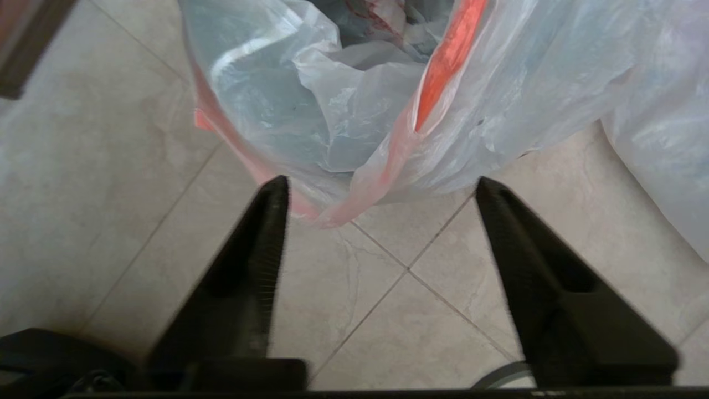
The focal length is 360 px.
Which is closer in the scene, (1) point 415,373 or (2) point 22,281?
(1) point 415,373

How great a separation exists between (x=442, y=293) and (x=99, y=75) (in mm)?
577

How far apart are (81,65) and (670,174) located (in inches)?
30.31

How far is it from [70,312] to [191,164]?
1.000 feet

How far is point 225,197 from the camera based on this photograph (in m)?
0.488

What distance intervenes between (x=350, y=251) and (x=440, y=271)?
0.392 ft

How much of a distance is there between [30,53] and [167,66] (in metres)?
0.212

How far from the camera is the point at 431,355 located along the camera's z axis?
462 millimetres

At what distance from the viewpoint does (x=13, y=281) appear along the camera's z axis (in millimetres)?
547

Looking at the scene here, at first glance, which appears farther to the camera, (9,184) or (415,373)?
(9,184)

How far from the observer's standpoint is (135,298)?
51.9 centimetres

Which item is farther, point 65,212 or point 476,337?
point 65,212

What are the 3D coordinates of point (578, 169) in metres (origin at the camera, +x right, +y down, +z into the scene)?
(0.268, -0.036, 0.419)

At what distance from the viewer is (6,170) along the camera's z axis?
1.786 ft

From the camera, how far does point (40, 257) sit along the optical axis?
54.0 centimetres

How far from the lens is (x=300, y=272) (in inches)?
18.98

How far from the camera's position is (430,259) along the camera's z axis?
1.497 ft

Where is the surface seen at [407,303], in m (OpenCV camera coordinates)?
(0.070, 0.135, 0.463)

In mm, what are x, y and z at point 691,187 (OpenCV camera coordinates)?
(343, -13, 354)

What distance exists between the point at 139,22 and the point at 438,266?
539 mm

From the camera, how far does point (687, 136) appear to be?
339 mm
